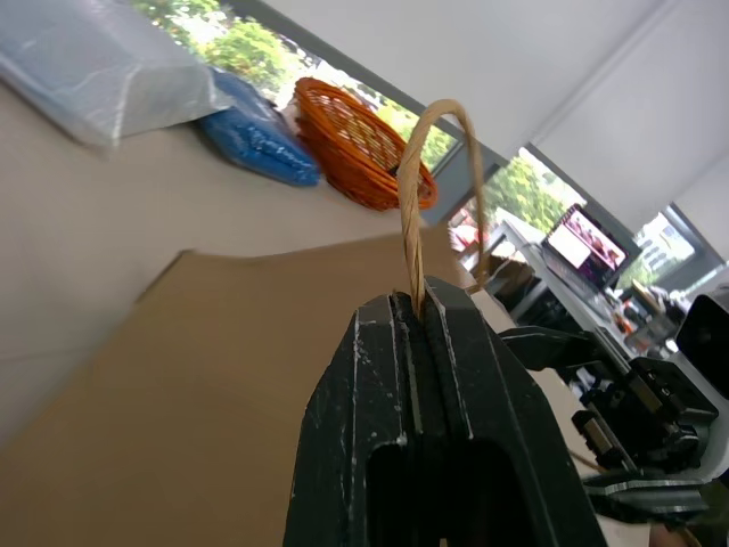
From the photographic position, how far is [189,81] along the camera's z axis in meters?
0.42

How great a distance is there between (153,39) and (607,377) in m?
0.45

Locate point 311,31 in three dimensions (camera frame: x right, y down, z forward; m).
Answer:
(-0.094, -0.426, 0.785)

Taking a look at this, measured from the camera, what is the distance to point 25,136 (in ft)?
1.07

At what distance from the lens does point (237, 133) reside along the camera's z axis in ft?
1.49

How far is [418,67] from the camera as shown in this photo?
979mm

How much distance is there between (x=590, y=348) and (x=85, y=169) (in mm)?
373

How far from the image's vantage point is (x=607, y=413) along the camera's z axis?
0.23 m

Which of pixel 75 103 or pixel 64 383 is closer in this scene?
pixel 64 383

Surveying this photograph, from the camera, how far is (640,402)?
0.718 feet

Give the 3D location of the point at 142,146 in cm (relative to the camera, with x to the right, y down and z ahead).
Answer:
(-20.5, -11.8, 41.3)

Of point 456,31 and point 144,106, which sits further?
point 456,31

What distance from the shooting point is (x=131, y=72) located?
0.35m

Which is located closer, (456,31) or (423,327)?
(423,327)

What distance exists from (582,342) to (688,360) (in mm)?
52

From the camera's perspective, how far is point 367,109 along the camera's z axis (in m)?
0.75

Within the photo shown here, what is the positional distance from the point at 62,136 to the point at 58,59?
0.06m

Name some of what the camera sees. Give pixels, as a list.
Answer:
- tan cord handle (411,188)
